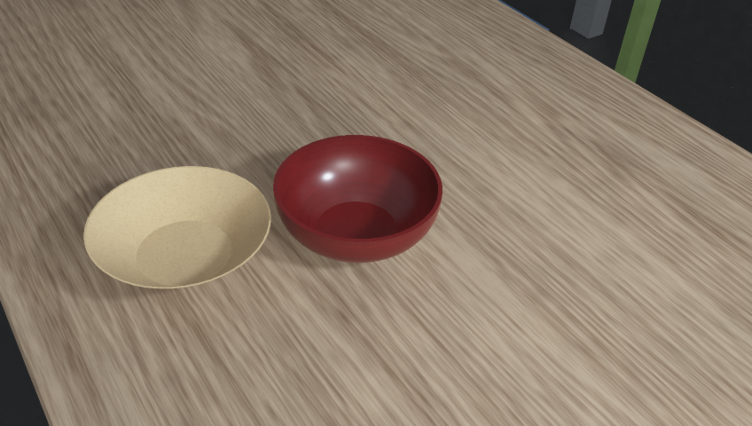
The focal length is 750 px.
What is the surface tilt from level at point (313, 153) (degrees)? 84
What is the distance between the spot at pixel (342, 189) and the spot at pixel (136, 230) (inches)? 6.6
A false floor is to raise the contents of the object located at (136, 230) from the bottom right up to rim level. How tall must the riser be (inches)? 1.2
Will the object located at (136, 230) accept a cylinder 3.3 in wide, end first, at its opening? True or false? True
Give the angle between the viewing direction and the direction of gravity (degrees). 49
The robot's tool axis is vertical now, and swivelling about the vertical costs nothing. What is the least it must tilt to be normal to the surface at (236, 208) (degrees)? 46
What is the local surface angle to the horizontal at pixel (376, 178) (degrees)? 46
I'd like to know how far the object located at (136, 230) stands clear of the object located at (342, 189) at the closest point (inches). 0.2
